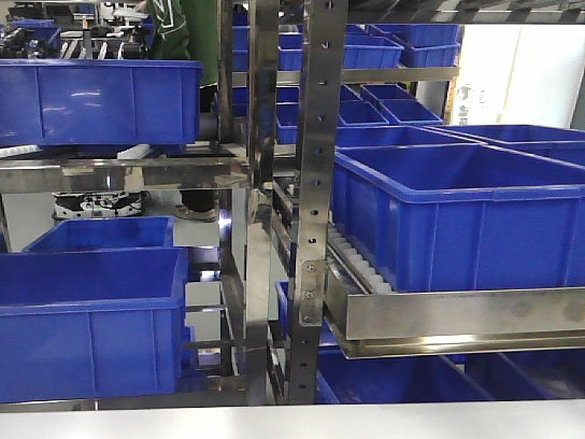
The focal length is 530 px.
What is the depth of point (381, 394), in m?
1.449
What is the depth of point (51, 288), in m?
1.172
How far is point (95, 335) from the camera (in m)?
0.855
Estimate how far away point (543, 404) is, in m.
0.796
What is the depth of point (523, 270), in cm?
77.3
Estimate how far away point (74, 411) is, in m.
0.783
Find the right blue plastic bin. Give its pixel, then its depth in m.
(447, 216), 0.744 m
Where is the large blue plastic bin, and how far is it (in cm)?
(52, 324), 85.0 cm
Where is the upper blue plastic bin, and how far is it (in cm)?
(20, 101), 111.3 cm
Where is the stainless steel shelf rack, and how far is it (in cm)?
(367, 321), 76.0 cm
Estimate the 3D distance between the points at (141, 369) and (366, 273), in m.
0.415
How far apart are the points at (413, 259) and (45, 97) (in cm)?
81.4
